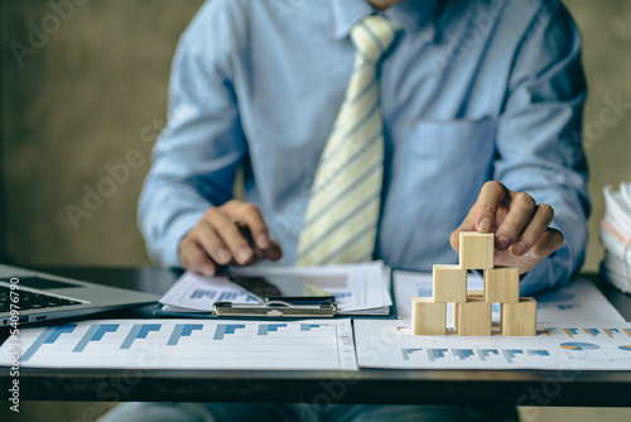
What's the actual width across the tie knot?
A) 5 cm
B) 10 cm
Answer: A) 5 cm
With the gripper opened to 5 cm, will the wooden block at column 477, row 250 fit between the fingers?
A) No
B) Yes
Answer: B) Yes
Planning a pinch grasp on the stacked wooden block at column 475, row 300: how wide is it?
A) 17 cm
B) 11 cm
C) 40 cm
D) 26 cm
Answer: B) 11 cm
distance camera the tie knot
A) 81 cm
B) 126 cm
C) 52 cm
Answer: B) 126 cm
